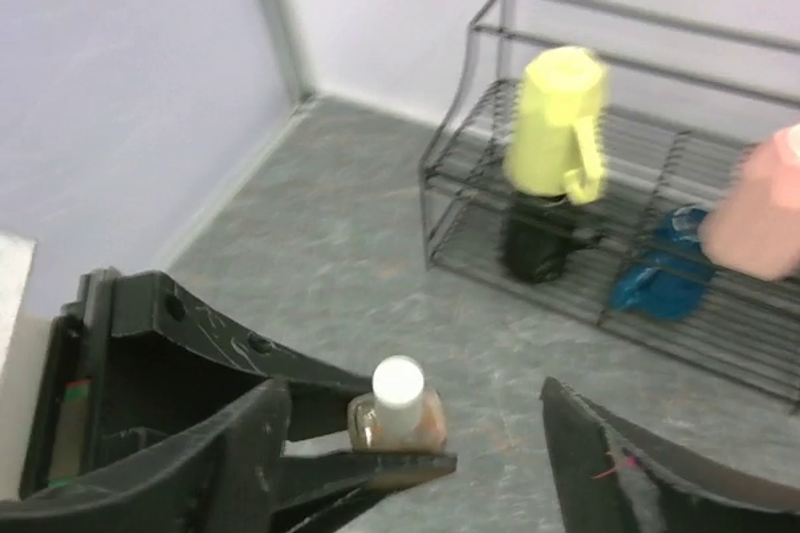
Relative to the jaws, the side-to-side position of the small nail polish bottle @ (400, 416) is 5 millimeters to the left.
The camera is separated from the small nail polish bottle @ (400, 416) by 161 millimeters.
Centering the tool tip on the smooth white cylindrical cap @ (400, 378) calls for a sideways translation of 5 millimeters to the left.
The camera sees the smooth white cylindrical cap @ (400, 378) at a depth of 155 millimeters.
